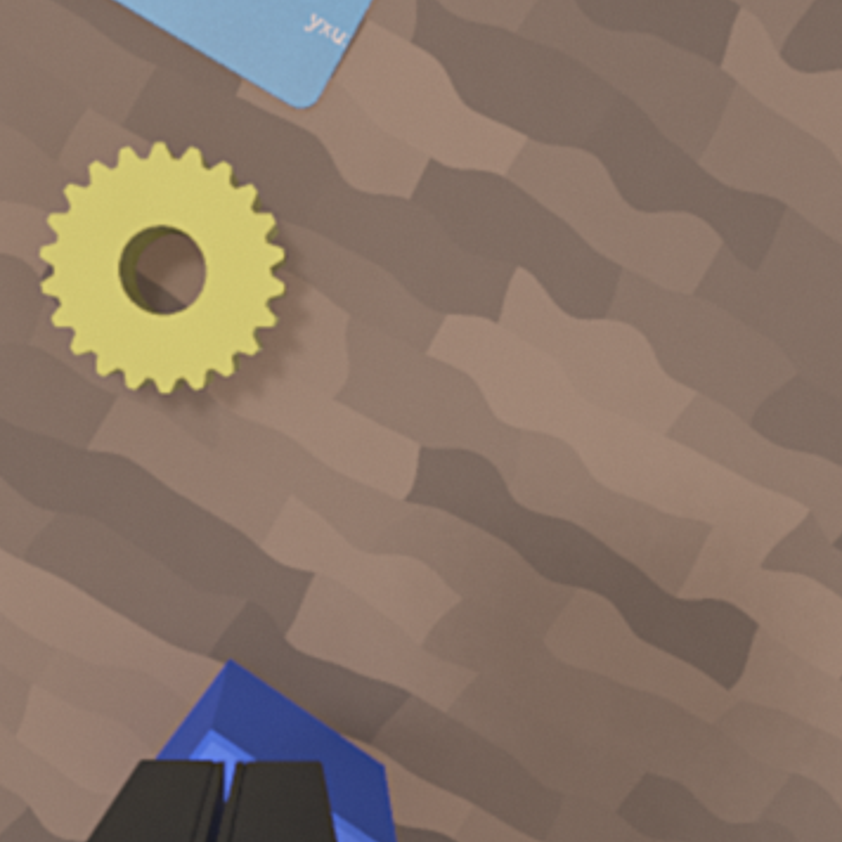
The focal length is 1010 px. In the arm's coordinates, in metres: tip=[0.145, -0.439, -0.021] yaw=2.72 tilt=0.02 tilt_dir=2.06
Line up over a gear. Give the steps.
Gear: pixel (117, 249)
Where the gripper would land: (263, 637)
Offset right in the image ≈ -0.020 m
Offset up in the image ≈ 0.063 m
Image right, in the arm's axes = (cos(yaw), sin(yaw)) = (cos(2.72), sin(2.72)) = (-0.912, 0.409)
Image up, in the arm's axes = (-sin(yaw), cos(yaw)) = (-0.409, -0.912)
Move = offset right × image right + offset up × image up = -0.020 × (-0.912, 0.409) + 0.063 × (-0.409, -0.912) = (-0.008, -0.066) m
Goal = tip + move = (0.145, -0.439) + (-0.008, -0.066) = (0.137, -0.505) m
Distance to move = √((-0.008)² + (-0.066)²) = 0.066 m
Lined up before the move (within 0.02 m)? 0.066 ≥ 0.02, so no
